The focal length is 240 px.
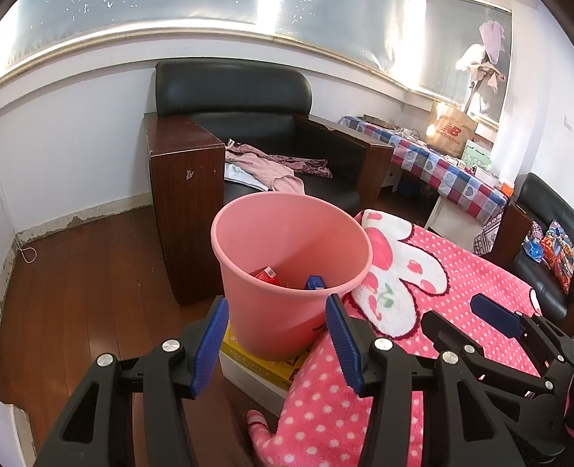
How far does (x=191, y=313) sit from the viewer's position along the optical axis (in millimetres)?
738

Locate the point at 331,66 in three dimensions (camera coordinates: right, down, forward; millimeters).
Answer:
(301, -1109, 1260)

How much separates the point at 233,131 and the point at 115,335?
0.937 m

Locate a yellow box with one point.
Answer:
[259,363]

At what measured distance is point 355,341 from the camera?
3.11 inches

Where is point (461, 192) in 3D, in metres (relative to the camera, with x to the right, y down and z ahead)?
(1.015, -0.247, 1.083)

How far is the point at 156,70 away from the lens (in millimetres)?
730

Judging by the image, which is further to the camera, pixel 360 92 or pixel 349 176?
pixel 360 92

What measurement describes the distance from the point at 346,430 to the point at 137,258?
3.364 ft

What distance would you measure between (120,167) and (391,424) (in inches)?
54.42

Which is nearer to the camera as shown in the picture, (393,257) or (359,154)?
(393,257)

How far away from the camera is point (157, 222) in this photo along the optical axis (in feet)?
1.744

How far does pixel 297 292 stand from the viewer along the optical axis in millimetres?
235

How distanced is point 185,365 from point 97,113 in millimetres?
1277

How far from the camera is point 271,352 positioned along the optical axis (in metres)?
0.363

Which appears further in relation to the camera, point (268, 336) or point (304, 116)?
point (304, 116)

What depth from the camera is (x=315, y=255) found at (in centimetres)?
44.4

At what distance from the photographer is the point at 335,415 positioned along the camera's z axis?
15.8cm
